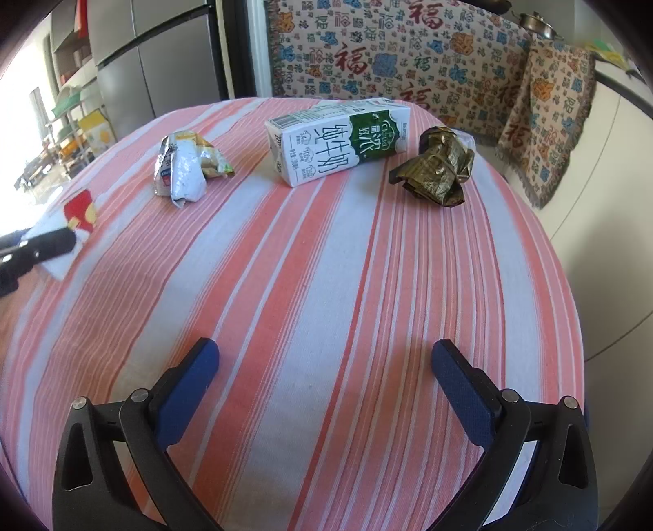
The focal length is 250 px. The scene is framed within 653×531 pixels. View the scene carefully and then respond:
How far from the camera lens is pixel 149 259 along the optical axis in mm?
139

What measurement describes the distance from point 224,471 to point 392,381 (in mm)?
84

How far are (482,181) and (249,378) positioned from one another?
23.1cm

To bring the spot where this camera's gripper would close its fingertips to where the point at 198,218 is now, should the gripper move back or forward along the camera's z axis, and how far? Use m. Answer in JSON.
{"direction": "forward", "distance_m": 0.032}

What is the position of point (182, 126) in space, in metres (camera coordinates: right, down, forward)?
(-0.212, -0.218, 0.287)

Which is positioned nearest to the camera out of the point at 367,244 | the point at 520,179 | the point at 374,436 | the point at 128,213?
the point at 374,436

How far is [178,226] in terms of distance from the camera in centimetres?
15.7

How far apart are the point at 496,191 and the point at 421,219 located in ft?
0.32

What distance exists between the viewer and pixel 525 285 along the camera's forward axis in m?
0.12

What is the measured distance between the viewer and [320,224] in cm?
15.6

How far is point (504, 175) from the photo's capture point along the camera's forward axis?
85.4cm

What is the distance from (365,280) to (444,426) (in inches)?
3.25

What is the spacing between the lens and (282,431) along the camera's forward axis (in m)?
0.09

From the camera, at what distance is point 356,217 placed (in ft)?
0.52

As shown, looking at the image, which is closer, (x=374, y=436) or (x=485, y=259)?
(x=374, y=436)

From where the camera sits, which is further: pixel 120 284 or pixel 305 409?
pixel 120 284

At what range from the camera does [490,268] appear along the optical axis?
128 millimetres

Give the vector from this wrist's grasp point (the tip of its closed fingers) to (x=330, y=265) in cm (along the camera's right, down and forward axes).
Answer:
(0.3, -4.0, 0.7)

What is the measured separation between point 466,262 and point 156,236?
0.21 meters

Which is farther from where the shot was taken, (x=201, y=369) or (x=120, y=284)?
(x=120, y=284)

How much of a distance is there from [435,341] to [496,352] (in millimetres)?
35

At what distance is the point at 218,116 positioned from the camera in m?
0.29

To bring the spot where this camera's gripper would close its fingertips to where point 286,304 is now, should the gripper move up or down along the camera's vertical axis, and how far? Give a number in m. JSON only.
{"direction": "up", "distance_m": 0.020}

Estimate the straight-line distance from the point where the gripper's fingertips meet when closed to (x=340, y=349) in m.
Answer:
0.02

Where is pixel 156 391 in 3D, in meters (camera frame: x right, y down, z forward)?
(-0.057, 0.040, 0.064)

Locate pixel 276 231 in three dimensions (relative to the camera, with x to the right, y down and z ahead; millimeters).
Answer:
(-29, -24, 152)

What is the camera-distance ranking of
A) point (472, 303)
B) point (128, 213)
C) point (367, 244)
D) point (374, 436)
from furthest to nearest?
point (128, 213), point (367, 244), point (472, 303), point (374, 436)
